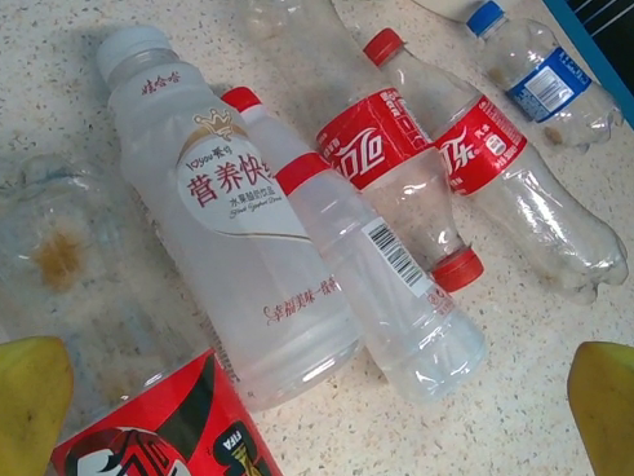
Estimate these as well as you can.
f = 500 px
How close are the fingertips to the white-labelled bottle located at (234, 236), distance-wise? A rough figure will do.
approx 13 centimeters
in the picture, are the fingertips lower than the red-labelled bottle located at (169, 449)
No.
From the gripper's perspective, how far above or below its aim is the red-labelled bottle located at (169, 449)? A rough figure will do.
9 centimeters down relative to the gripper axis.
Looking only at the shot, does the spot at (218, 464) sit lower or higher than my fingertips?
The spot at (218, 464) is lower in the shot.
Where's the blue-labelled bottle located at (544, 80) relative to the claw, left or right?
Easy: right.
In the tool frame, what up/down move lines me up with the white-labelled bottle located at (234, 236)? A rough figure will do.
You'd move 5 centimeters down.
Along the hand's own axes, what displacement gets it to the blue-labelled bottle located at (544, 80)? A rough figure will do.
Move 19 centimeters right, 4 centimeters down and 35 centimeters forward.
